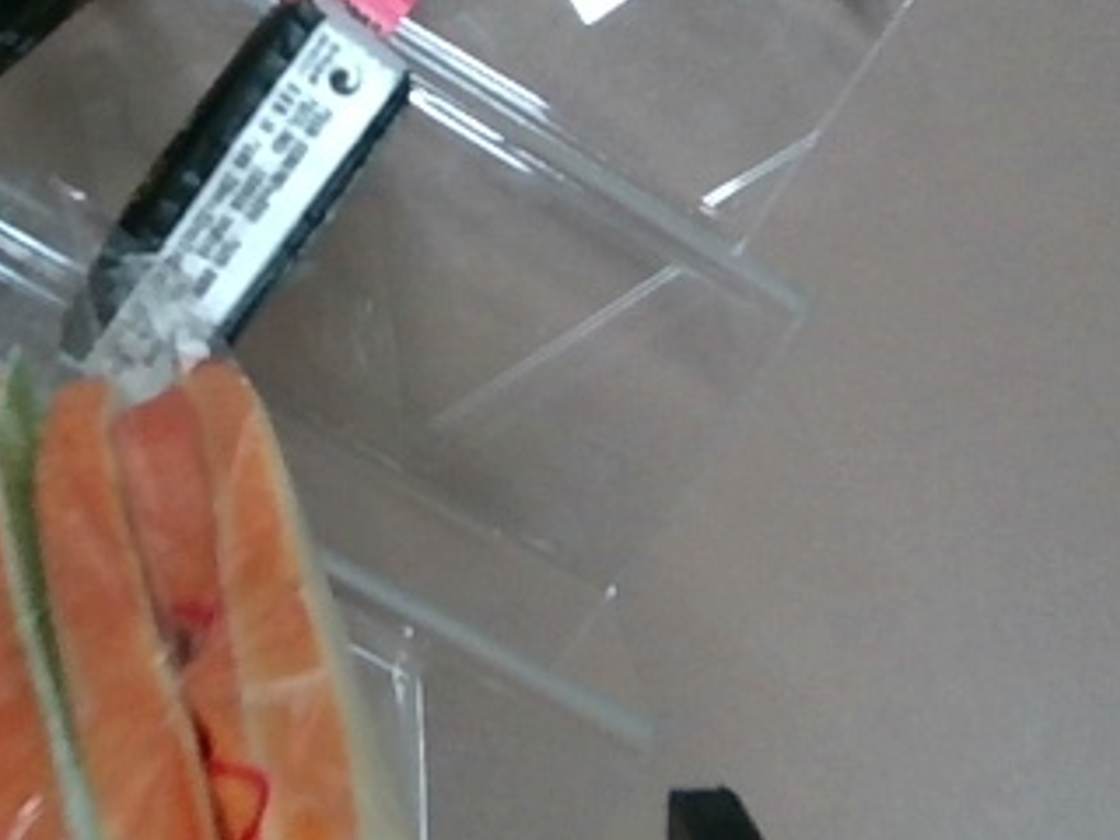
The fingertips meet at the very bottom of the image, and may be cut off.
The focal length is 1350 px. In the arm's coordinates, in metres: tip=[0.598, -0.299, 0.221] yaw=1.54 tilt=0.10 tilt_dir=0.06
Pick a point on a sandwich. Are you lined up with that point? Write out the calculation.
Sandwich: at (152, 726)
Where the gripper would land: (284, 804)
Error right in the image ≈ -0.014 m
Error up in the image ≈ 0.012 m
Image right, in the arm's axes = (cos(yaw), sin(yaw)) = (cos(1.54), sin(1.54)) = (0.031, 1.000)
Image up, in the arm's axes = (-sin(yaw), cos(yaw)) = (-1.000, 0.031)
Move = error right · image right + error up · image up = -0.014 · (0.031, 1.000) + 0.012 · (-1.000, 0.031) = (-0.012, -0.014) m
Goal = tip + move = (0.598, -0.299) + (-0.012, -0.014) = (0.586, -0.313) m
Distance to move = √((-0.012)² + (-0.014)²) = 0.018 m
Lined up (within 0.02 m)? 0.018 < 0.02, so yes
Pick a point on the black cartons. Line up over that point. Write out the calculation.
Black cartons: at (257, 169)
Where the gripper would land: (284, 804)
Error right in the image ≈ -0.007 m
Error up in the image ≈ 0.065 m
Image right, in the arm's axes = (cos(yaw), sin(yaw)) = (cos(1.54), sin(1.54)) = (0.031, 1.000)
Image up, in the arm's axes = (-sin(yaw), cos(yaw)) = (-1.000, 0.031)
Move = error right · image right + error up · image up = -0.007 · (0.031, 1.000) + 0.065 · (-1.000, 0.031) = (-0.065, -0.005) m
Goal = tip + move = (0.598, -0.299) + (-0.065, -0.005) = (0.533, -0.304) m
Distance to move = √((-0.065)² + (-0.005)²) = 0.065 m
Lined up already (within 0.02 m)? 0.065 ≥ 0.02, so no
